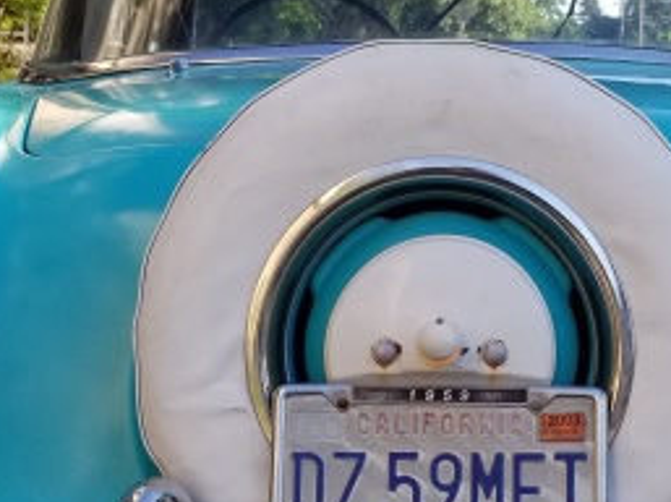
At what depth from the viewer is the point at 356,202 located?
2.76 metres

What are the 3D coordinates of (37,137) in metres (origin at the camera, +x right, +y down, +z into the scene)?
(-0.47, -0.18, 3.11)

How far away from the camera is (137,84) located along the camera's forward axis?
350 cm

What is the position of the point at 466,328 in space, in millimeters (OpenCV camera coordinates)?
(183, 108, 2688)

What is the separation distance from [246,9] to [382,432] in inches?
60.3

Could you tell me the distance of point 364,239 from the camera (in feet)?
9.19

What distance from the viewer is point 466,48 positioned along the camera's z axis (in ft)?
9.15

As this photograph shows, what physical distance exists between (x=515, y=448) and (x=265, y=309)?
0.41m

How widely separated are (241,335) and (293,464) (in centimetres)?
20

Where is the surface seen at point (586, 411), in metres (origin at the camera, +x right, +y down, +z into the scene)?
(0.35, 0.22, 2.67)

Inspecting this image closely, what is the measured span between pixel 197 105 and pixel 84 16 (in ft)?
3.32

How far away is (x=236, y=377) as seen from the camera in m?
2.73

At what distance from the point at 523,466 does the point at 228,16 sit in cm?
159

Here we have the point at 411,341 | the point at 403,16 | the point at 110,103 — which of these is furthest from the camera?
the point at 403,16

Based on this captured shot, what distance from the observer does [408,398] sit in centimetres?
268

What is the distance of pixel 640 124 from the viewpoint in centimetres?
278

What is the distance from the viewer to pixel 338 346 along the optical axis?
2.73 meters

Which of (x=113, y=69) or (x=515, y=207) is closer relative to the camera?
(x=515, y=207)

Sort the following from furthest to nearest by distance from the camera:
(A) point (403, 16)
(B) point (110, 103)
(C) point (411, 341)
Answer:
(A) point (403, 16) > (B) point (110, 103) > (C) point (411, 341)

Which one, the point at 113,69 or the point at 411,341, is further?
the point at 113,69

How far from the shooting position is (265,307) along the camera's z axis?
108 inches

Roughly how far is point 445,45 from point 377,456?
0.60m
